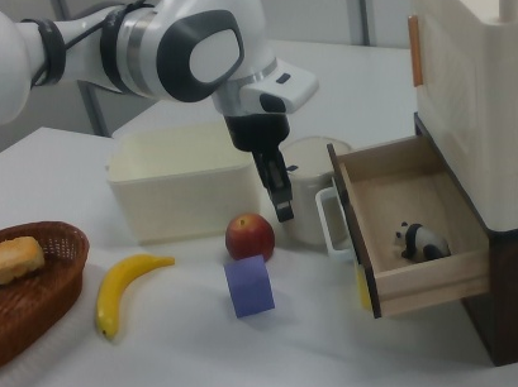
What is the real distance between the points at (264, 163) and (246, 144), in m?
0.03
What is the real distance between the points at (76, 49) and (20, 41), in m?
0.17
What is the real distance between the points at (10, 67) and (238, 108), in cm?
31.0
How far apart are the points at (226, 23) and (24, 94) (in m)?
0.24
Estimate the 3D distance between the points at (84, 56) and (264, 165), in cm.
24.4
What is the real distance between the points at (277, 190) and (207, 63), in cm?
20.7
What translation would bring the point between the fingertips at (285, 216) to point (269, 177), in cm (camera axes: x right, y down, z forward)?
-1.6, -4.9, -7.1
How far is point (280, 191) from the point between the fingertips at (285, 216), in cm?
9.3
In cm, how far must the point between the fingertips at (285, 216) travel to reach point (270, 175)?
9.6
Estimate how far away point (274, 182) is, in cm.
94.0
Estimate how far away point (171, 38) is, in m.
0.77
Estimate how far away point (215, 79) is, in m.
0.81
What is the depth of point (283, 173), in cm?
99.1
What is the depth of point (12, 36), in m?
0.63
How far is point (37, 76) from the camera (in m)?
0.77
